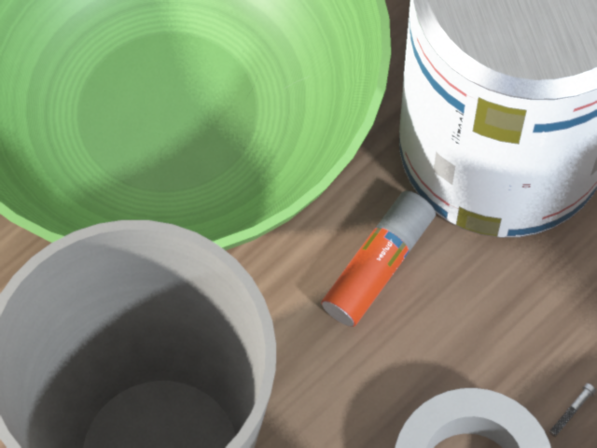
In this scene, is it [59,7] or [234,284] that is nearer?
[234,284]

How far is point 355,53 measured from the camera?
0.580 m

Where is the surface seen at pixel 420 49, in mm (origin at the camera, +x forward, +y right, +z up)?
(509, 37, 53)

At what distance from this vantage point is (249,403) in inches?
20.12

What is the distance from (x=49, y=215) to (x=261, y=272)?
76mm

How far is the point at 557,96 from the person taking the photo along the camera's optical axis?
0.489 m

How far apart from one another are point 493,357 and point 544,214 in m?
0.051

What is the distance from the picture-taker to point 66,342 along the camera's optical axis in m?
0.513

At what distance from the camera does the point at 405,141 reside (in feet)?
1.888

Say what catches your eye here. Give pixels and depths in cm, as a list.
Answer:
- bolt (573, 409): 55.7 cm

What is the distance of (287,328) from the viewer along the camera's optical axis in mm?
574

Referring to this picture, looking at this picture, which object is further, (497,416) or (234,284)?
(497,416)

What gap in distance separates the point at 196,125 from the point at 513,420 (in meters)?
0.157

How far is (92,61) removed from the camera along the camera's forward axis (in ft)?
2.009

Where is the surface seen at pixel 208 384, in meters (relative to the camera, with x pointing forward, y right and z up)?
(0.553, -0.030, -0.053)

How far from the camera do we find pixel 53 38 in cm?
60.9

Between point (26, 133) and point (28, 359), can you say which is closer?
point (28, 359)

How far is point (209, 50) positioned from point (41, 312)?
0.158 m
